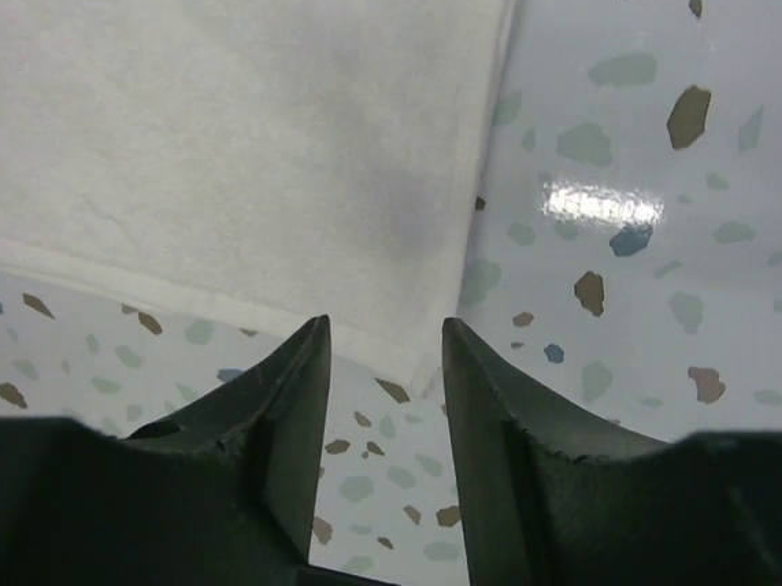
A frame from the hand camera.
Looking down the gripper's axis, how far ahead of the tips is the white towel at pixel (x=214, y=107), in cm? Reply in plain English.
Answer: Looking down the gripper's axis, the fingertips are behind the white towel at pixel (x=214, y=107) by 9.7 cm.
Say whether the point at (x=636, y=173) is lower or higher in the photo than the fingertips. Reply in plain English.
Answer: In the photo, the point at (x=636, y=173) appears higher than the fingertips.
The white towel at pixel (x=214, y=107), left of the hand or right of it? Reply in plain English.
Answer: To reach the white towel at pixel (x=214, y=107), the hand has to go left.
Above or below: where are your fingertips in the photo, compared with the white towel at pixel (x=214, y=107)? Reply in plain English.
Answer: In the photo, the fingertips are below the white towel at pixel (x=214, y=107).
